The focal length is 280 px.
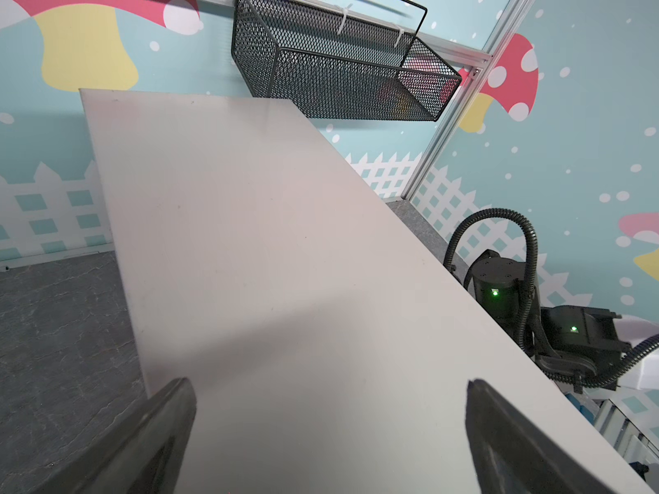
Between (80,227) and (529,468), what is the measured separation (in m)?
0.673

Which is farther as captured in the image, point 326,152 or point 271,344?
point 326,152

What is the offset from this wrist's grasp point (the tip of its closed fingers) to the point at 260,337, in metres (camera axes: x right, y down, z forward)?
(-0.035, -0.004, 0.050)

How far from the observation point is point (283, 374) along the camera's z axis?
0.450ft

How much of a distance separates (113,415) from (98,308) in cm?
16.8

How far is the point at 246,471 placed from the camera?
4.34 inches

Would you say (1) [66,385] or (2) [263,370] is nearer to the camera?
(2) [263,370]

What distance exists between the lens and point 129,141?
207 mm

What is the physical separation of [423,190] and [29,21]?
0.956 meters

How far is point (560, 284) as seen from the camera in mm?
702

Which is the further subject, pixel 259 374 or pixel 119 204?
pixel 119 204

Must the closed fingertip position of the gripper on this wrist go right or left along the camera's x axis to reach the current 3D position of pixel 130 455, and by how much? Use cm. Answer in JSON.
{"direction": "left", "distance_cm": 4.7}

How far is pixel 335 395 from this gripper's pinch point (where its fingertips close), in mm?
47

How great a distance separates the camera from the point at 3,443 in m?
0.333

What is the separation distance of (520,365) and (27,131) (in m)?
0.623

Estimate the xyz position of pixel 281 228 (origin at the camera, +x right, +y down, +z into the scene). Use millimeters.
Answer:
(-35, -13, 200)

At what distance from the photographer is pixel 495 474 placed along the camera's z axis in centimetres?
8.1

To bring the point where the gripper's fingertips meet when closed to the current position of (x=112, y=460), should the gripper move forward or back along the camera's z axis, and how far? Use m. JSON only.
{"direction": "back", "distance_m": 0.032}

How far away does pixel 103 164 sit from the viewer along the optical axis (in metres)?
0.185

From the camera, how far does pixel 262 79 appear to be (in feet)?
1.112

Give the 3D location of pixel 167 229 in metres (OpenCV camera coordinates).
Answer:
(-0.100, -0.010, 0.169)

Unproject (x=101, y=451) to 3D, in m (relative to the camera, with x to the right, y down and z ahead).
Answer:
(-0.052, 0.044, 0.064)

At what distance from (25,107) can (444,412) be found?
574mm

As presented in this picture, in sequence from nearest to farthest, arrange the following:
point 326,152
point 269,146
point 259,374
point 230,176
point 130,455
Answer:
point 130,455
point 259,374
point 230,176
point 269,146
point 326,152

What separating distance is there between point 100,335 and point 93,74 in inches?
14.12

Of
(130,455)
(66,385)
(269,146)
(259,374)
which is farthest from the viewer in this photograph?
(66,385)

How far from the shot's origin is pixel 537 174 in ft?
2.278
